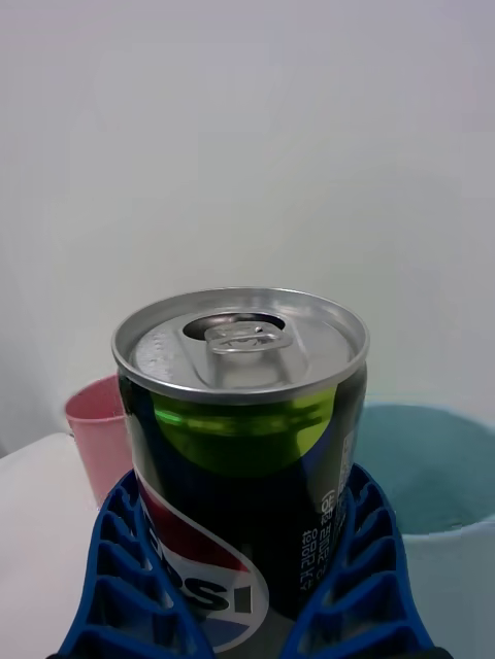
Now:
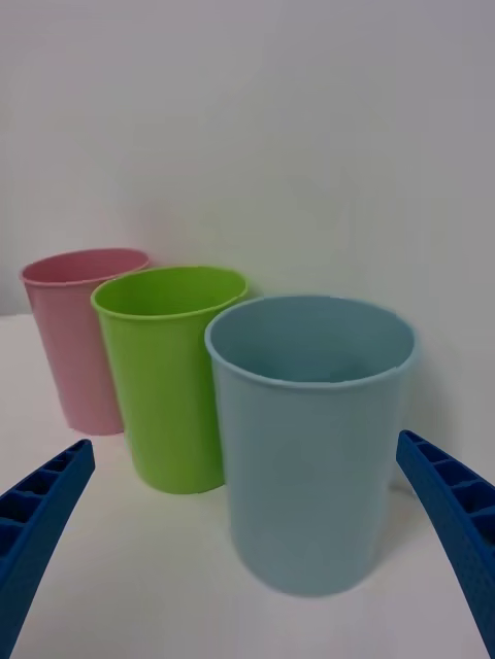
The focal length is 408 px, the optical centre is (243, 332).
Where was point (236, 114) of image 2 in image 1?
[264, 234]
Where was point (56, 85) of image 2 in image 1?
[83, 223]
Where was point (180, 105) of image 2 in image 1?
[207, 230]
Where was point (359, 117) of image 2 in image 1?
[392, 227]
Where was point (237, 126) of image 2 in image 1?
[267, 244]
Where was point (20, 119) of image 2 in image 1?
[49, 254]
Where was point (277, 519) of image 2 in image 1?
out of view
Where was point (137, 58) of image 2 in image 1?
[161, 193]
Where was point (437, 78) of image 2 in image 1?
[467, 186]
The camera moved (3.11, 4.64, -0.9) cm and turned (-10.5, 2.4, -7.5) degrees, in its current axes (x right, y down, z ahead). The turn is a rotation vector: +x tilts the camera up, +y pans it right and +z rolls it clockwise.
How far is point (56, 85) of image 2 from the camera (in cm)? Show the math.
Match in image 1: (83, 223)
Lens distortion: too large to triangulate
Estimated depth ≈ 58.9 cm
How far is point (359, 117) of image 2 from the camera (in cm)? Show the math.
Match in image 1: (392, 227)
Lens distortion: small
Without the rotation = (392, 227) rotated by (10.5, -2.4, 7.5) degrees = (399, 166)
Parallax in y = 166 - 117 = 49 px
Pixels from centre = 166 - 332 = -166 px
Depth = (focal length · move down - pixels from centre · move ahead) / parallax = (408 · 4.64 - (-166) · (-0.9)) / 49 = (1893.12 - 149.4) / 49 = 1743.72 / 49 = 35.6 cm
